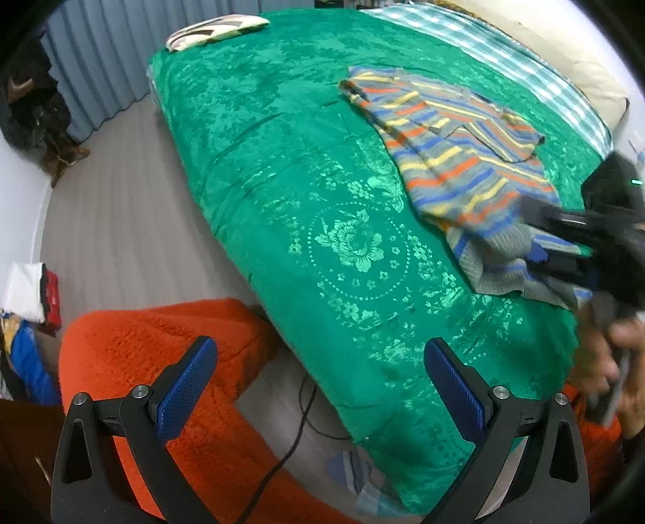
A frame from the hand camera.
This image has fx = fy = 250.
Question: What's the camera depth reading for the green bedspread at (x=281, y=201)? Tell me briefly.
Answer: Somewhere near 24.6 cm.

Question: Is the separation between the small striped garment at (x=455, y=161) and the camera under 10 cm? True or false?
Answer: false

Question: Could you check if point (x=424, y=453) is closer to the camera than 35 cm? True or false?
Answer: true

